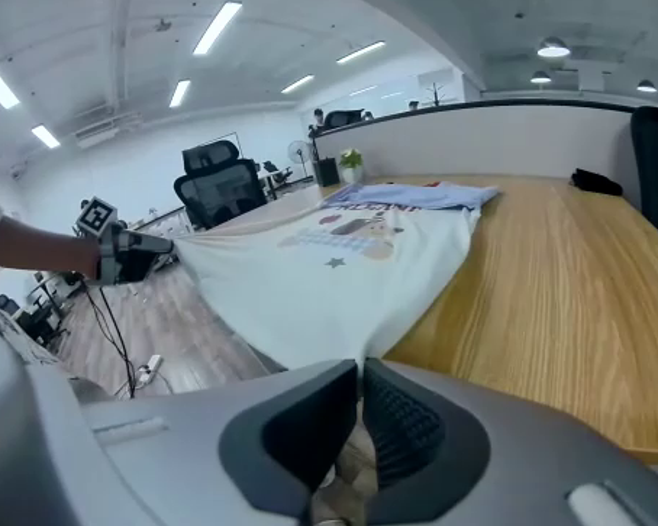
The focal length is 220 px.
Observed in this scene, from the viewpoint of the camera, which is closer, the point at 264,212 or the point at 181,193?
the point at 264,212

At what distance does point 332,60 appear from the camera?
443.1 cm

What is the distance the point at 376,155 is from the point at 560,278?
0.889 meters

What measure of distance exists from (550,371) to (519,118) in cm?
78.1

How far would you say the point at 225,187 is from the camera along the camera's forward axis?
1.235 meters

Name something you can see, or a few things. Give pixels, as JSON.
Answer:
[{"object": "hem", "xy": [313, 360]}]

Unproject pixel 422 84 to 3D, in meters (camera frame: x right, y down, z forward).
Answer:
(1.979, -4.043, 3.773)

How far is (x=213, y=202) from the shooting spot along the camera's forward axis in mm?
1183

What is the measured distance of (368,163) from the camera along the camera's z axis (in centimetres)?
94.1

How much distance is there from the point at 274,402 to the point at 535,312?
223 mm

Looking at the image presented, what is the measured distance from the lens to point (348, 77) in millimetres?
4669

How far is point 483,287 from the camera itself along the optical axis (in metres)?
0.189

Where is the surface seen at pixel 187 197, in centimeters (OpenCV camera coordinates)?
(-77.2, -34.1, 108.3)

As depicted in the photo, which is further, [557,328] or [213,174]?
[213,174]

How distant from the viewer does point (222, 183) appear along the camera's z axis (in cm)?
122.3

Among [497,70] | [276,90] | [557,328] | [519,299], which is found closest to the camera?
[557,328]

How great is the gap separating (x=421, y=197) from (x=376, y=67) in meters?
5.937

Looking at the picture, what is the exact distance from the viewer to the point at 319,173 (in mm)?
949
